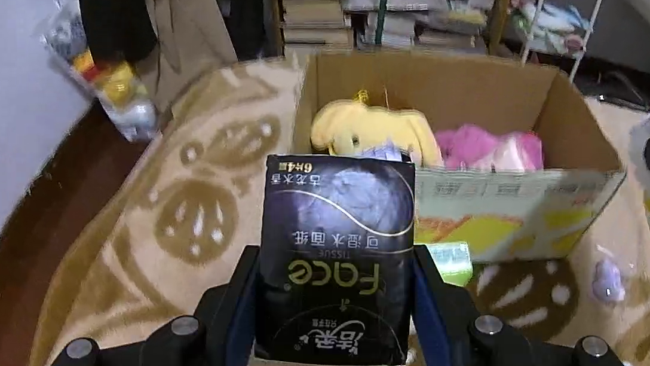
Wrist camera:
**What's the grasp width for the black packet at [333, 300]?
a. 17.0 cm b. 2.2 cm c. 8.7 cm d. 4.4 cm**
d

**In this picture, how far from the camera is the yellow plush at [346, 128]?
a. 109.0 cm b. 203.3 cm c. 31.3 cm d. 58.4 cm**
c

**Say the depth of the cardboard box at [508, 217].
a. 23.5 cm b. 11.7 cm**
a

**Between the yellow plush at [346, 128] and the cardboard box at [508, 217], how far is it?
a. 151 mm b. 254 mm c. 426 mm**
a

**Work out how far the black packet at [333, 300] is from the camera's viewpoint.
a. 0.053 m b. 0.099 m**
b

